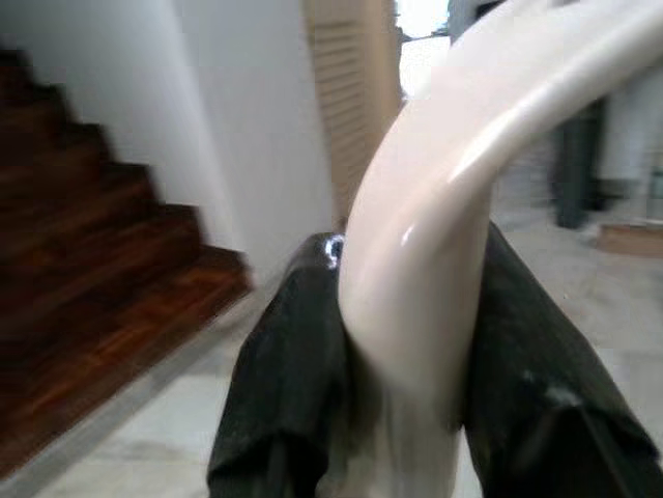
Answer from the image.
Input: How far are pixel column 477, row 341 and pixel column 603, row 28 from each other? Report lengths in mm. Number only.
Output: 56
Input: For this image, is pixel column 477, row 341 less than 130 millimetres away from the camera? Reply YES or NO.
Output: YES
Input: What's the depth of pixel column 447, row 400 in this frame? Report lengths in mm. Number only.
Output: 66
Input: I'm wondering how far pixel column 366, row 310 is from pixel column 422, row 466. Report lengths in mm. Number only.
Output: 36
Input: Compute the depth of pixel column 171, row 480 in camera coordinates. Report lengths in mm. Number only.
Output: 894
Input: I'm wondering how far pixel column 431, row 474 is from pixel column 447, row 400. Report lengths in mm. Number only.
Output: 20
Input: Depth of pixel column 366, row 310 from the viewer? Report lengths in mm. Number only.
Output: 59
